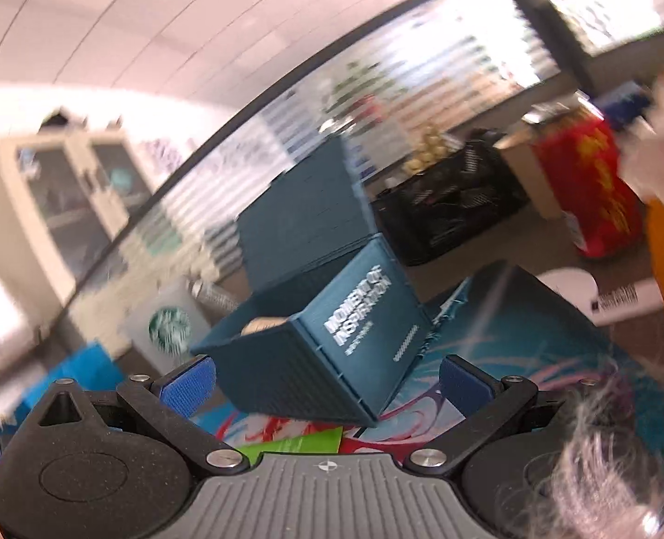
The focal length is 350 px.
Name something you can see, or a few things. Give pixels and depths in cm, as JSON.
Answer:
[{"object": "dark teal box", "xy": [338, 338], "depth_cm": 21.9}, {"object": "colourful mat", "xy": [501, 338], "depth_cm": 21.8}]

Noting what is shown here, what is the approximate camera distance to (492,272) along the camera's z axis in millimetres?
306

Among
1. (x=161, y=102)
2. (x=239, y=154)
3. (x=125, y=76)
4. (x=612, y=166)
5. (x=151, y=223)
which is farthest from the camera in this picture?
(x=161, y=102)

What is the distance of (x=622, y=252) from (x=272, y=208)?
344 mm

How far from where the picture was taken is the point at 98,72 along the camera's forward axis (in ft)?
6.055

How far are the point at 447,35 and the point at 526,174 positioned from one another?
0.998 ft

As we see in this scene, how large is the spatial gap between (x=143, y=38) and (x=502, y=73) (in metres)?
2.647

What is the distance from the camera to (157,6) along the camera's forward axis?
1680 mm

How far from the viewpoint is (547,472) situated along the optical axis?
0.044m

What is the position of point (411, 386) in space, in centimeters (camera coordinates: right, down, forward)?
(5.8, 8.4, 23.7)

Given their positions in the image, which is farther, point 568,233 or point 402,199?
point 402,199

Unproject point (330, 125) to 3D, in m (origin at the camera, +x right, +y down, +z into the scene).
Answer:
(-0.002, -0.236, 0.536)

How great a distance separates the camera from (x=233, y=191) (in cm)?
61.0

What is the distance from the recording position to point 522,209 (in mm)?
403

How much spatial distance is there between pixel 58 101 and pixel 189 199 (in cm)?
210.3

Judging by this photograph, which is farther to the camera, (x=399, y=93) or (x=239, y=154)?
(x=239, y=154)

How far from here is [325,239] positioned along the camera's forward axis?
31.7 centimetres

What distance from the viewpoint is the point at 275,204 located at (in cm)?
37.4
